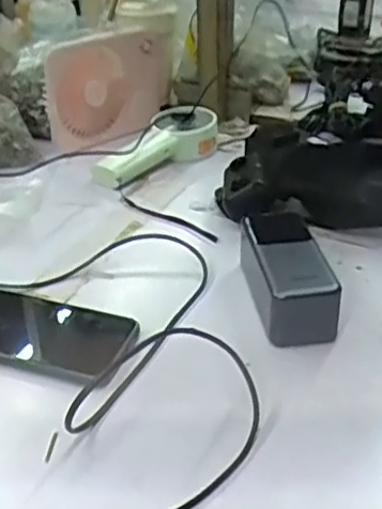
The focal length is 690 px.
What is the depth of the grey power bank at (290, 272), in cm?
57.0
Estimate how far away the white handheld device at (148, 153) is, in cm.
81.3
